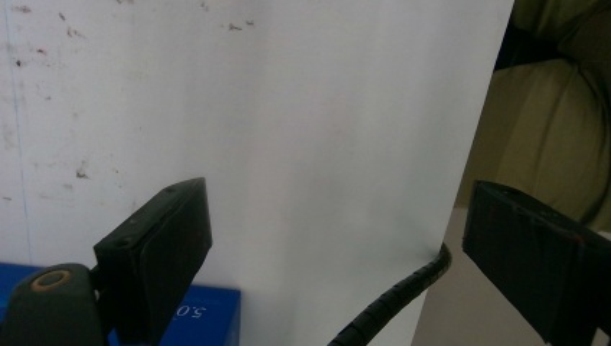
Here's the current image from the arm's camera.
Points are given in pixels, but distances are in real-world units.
the point at (516, 276) to the point at (141, 241) dist = 0.085 m
camera-to-point at (141, 241) distance = 0.063 m
the point at (172, 227) z distance from camera = 0.073 m
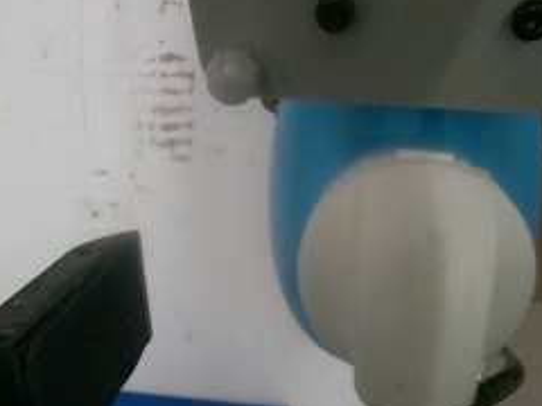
the point at (37, 118) to the point at (197, 274) dist = 0.156 m
camera-to-point at (152, 159) distance = 0.351 m
the point at (62, 206) z distance from camera = 0.369 m
